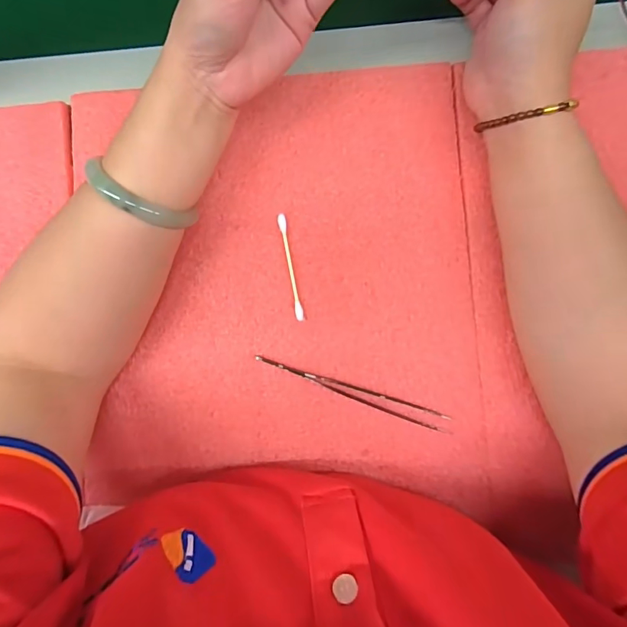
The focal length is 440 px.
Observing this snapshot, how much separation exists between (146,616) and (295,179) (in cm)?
24.4

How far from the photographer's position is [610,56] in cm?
29.5

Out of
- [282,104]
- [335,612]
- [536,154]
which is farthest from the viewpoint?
[282,104]

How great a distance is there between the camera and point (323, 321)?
30.4cm

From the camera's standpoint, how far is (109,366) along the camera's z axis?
0.851ft

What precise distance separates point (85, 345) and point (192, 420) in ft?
0.317

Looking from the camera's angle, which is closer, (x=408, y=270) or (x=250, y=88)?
(x=250, y=88)

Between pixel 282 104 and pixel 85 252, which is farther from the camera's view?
pixel 282 104

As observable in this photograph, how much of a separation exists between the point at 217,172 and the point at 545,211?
20.4cm

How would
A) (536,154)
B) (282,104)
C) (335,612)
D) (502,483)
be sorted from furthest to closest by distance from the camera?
1. (502,483)
2. (282,104)
3. (536,154)
4. (335,612)

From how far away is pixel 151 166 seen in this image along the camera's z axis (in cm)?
22.6

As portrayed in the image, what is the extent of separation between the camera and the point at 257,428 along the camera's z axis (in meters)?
0.308

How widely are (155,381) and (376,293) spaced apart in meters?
0.164

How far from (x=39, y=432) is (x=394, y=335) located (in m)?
0.218

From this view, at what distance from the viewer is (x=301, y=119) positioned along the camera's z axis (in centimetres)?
29.0

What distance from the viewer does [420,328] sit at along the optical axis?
1.014 feet

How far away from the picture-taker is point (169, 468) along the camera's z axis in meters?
0.306

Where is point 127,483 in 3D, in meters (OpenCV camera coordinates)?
(-0.129, 0.115, 0.308)

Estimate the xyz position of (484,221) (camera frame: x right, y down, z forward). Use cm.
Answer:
(11.5, -6.4, 30.4)

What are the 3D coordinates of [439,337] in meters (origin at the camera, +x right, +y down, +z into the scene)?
(0.083, 0.014, 0.311)

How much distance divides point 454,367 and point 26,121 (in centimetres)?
34.2

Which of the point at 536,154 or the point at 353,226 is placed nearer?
the point at 536,154

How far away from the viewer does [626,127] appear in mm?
300
